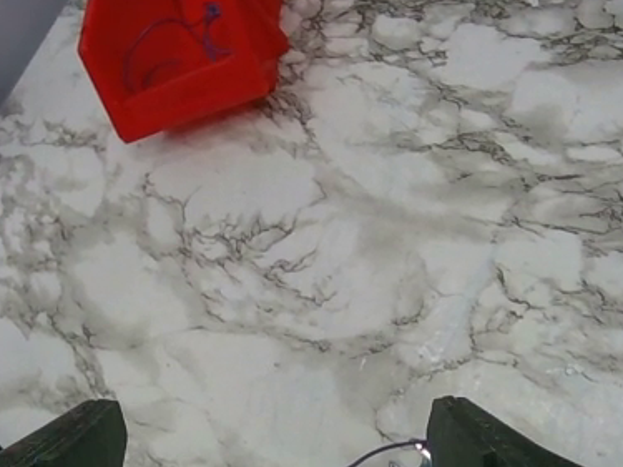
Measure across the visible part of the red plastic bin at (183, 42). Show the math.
Real span ≈ 13.5 cm
Edge pixels: (82, 34), (283, 34)
Apparent span = 283 - 82 = 201 px
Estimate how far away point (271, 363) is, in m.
0.367
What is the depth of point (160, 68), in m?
0.484
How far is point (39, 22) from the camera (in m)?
0.673
